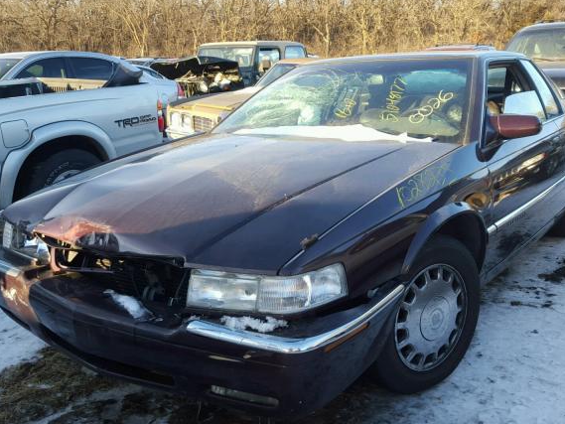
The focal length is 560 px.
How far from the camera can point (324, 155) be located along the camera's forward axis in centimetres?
281

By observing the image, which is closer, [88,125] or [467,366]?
[467,366]

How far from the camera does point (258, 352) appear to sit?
1860mm

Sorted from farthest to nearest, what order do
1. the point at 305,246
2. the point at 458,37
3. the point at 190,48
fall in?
the point at 190,48
the point at 458,37
the point at 305,246

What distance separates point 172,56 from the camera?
2869 centimetres

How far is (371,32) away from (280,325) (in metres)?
26.2

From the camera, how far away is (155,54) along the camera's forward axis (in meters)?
29.7

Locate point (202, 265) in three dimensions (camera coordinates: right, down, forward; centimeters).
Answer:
(-28, 19, 197)

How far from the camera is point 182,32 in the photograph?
29003mm

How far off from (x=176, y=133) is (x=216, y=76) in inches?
131

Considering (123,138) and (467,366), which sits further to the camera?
(123,138)

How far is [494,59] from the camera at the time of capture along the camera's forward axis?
3.52 m

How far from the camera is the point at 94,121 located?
17.2ft

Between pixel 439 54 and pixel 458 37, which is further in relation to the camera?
pixel 458 37

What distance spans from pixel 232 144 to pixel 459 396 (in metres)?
1.77

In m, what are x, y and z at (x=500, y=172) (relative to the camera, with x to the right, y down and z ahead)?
(1.18, -0.21, 3.03)

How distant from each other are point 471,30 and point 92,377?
2385 cm

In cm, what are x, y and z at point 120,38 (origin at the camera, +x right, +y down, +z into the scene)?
(-852, -915, 2965)

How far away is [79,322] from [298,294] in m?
0.86

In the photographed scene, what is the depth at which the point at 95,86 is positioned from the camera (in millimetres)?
6098

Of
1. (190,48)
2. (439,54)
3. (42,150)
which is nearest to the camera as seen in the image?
(439,54)

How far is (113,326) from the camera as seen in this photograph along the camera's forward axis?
2.05 metres

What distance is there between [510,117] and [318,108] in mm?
1117
